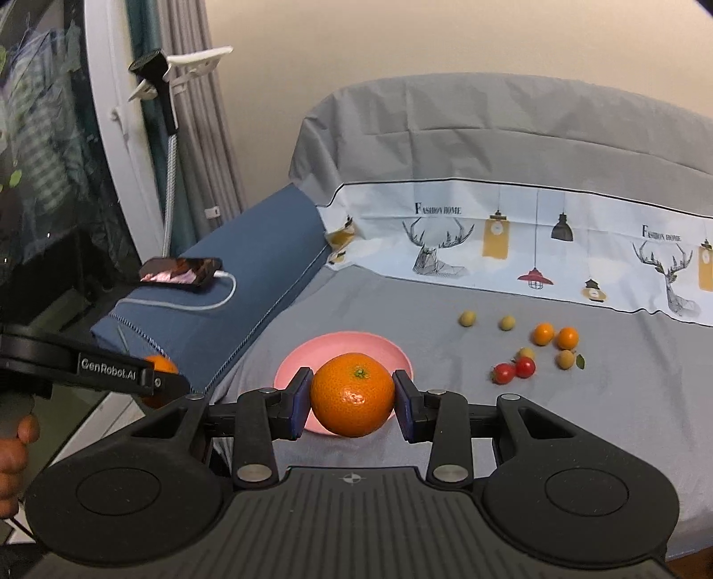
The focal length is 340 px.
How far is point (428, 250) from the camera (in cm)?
77.8
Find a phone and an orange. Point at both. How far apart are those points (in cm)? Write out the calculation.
Phone: pixel (191, 274), depth: about 47.7 cm
Orange: pixel (352, 393), depth: about 11.5 cm
Gap in the image plane: about 26.3 cm
Depth gap = 47.7 - 11.5 = 36.2 cm
Distance = sqrt(gap in the image plane^2 + depth gap^2) = sqrt(26.3^2 + 36.2^2) = 44.7 cm
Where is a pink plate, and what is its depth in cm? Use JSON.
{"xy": [315, 352], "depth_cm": 53.6}
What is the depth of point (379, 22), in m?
0.710
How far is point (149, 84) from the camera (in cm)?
66.8
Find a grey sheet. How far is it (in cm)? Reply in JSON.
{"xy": [637, 350], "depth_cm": 42.8}
